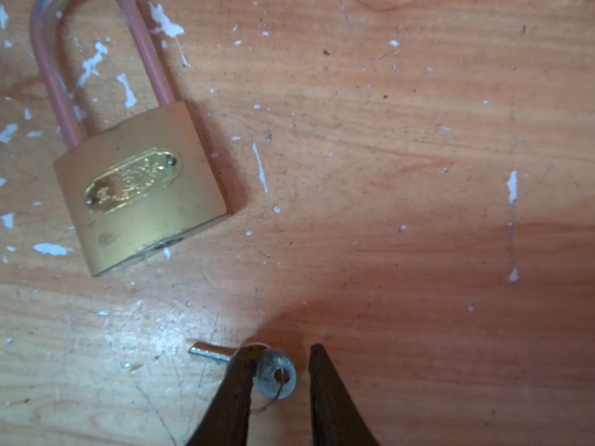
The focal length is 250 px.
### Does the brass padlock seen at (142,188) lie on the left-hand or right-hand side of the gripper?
Left.

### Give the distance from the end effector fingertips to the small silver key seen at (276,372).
0.8cm.

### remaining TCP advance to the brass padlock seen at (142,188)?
2.5cm.

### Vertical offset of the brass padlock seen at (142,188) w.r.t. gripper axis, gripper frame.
Up: 5.4cm.

